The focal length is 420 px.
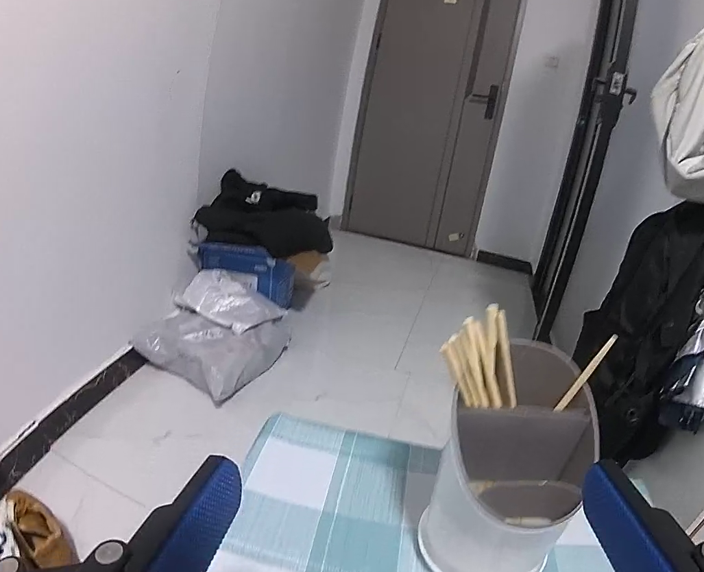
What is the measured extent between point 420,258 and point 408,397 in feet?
4.578

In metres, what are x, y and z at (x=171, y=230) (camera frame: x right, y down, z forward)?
(-0.572, -0.187, 1.249)

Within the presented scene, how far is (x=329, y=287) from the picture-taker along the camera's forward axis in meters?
1.911

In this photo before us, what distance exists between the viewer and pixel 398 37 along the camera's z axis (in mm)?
2302

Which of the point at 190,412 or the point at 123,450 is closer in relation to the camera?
the point at 123,450

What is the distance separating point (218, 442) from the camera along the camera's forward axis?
3.113ft

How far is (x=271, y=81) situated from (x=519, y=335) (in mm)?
1499

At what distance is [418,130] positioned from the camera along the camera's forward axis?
2.476 metres

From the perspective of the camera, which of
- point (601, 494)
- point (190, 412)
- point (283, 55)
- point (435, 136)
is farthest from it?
point (435, 136)

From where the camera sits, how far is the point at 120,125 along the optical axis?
0.917 metres

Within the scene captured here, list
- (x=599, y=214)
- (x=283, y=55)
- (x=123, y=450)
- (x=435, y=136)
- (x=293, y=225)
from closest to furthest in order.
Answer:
(x=123, y=450) → (x=599, y=214) → (x=293, y=225) → (x=283, y=55) → (x=435, y=136)

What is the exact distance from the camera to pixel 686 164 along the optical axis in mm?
419

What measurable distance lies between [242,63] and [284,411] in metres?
1.193

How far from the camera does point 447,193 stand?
255.3cm

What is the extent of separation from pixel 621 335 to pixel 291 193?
129.7 centimetres

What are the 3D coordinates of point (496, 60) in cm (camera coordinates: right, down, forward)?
(80.0, -138.1, 216.8)

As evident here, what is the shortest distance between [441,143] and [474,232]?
1.962 ft

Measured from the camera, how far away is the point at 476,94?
7.496 ft

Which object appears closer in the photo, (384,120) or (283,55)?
(283,55)

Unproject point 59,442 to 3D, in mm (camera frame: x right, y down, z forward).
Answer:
(-768, 354, 837)

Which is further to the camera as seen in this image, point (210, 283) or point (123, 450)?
point (210, 283)

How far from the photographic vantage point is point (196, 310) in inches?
49.95

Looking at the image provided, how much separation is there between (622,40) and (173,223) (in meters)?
1.369
